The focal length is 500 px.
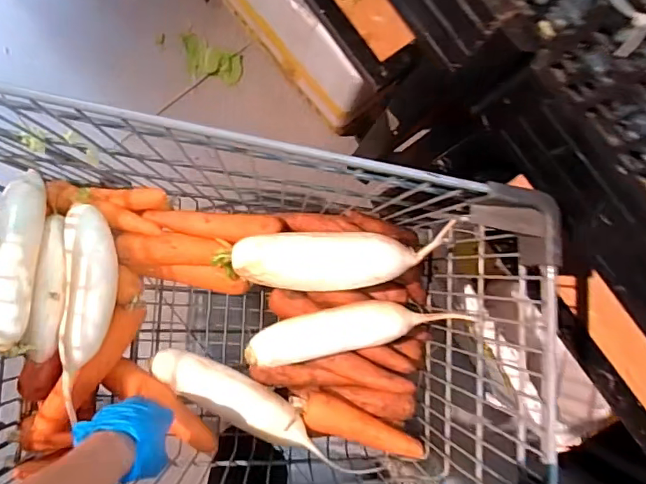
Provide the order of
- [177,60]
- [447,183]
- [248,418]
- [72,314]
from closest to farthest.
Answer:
[447,183], [72,314], [248,418], [177,60]

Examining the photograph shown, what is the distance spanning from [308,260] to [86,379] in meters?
0.321

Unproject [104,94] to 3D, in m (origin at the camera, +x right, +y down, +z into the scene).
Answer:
(-0.531, -0.357, 1.166)

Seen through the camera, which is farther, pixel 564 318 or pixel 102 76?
pixel 102 76

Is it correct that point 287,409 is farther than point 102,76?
No

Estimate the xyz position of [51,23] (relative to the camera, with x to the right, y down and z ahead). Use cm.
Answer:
(-63.4, -51.2, 111.1)

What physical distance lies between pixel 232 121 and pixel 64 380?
74.3 centimetres

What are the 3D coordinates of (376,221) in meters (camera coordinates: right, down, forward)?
(0.068, -0.027, 0.658)

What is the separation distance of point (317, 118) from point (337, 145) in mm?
78

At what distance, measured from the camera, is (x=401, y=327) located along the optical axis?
2.109 ft

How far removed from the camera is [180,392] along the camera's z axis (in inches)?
26.60

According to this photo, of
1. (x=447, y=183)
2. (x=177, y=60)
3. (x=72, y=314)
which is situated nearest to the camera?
(x=447, y=183)

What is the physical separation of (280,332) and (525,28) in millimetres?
428

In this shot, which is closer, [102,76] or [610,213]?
[610,213]

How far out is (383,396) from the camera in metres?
0.701

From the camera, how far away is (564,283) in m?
0.650

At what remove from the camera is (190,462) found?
2.266 ft

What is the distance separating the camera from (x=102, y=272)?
60.8 centimetres

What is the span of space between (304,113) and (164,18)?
0.407 metres

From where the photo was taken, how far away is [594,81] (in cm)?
38.2

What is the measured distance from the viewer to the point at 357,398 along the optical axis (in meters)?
0.715

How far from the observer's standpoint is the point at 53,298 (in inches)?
24.01

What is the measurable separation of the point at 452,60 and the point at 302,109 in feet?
2.224
